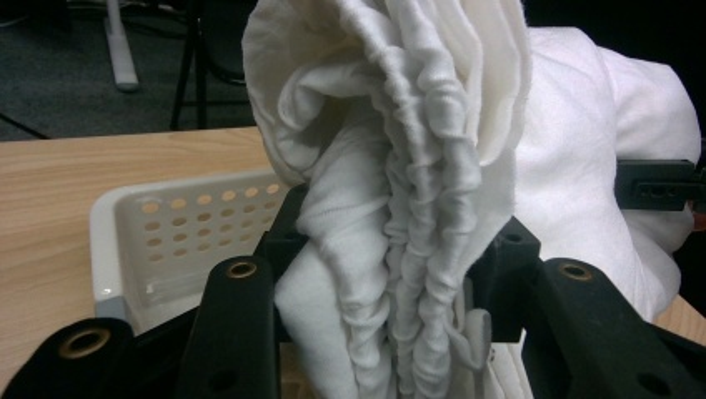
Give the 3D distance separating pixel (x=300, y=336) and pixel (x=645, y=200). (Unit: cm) Approx. 18.0 cm
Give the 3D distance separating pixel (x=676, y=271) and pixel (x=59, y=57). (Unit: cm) Approx. 174.2 cm
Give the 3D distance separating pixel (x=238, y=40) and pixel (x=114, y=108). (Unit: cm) Approx. 61.5 cm
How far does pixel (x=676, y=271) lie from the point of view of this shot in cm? Approx. 17.8 cm
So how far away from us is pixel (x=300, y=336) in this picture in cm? Approx. 7.1 cm
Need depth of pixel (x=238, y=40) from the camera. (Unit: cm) Approx. 88.3 cm
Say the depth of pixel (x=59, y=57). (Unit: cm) Approx. 129.3 cm
